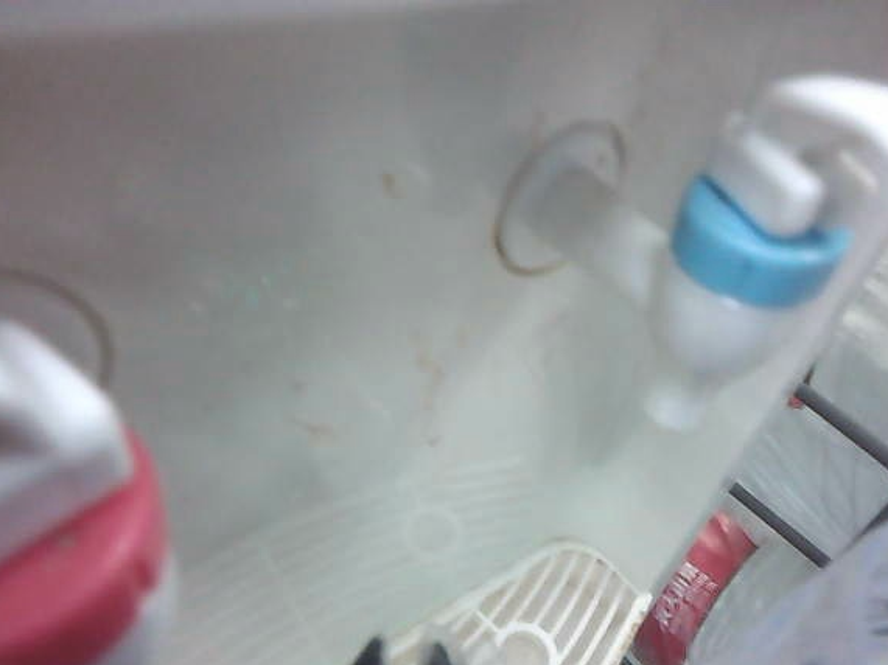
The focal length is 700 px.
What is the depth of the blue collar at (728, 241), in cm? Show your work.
True span ≈ 2.3 cm
Opposite edges: (675, 219), (824, 280)
Span in the image = √((824 - 675)² + (280 - 219)²) = 161 px
Distance from the camera = focal length × true span / span in the image = 700 × 2.3 / 161 = 10.0 cm
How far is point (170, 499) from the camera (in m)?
0.126
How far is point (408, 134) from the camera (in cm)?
10.7
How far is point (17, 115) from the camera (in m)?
0.075
